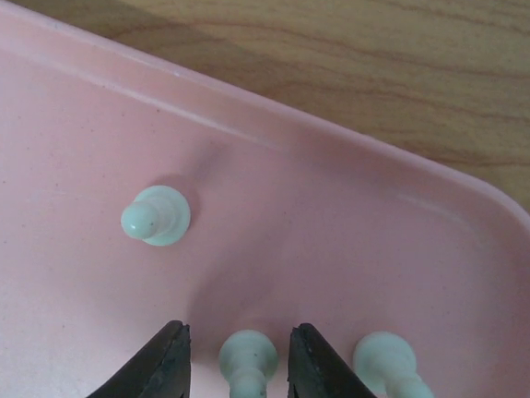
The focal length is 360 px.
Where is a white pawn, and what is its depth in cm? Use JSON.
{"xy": [384, 360], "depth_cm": 9.0}
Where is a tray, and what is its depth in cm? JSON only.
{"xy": [325, 226], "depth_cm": 9.7}
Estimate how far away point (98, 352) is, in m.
0.101
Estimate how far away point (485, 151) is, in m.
0.097
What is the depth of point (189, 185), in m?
0.098
